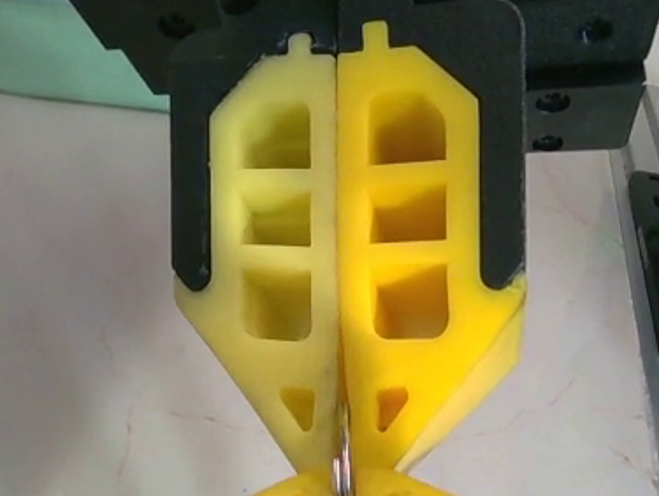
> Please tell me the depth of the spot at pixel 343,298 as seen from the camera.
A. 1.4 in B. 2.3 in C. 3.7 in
C.
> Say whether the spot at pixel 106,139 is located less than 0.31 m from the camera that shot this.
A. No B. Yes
A.
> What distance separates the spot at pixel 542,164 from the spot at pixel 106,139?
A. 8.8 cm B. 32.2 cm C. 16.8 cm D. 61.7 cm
B.
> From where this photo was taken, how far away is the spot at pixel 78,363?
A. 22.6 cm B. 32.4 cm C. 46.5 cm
B.
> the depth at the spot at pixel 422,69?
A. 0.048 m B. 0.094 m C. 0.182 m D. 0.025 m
B.
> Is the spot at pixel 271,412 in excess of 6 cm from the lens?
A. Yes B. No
A.
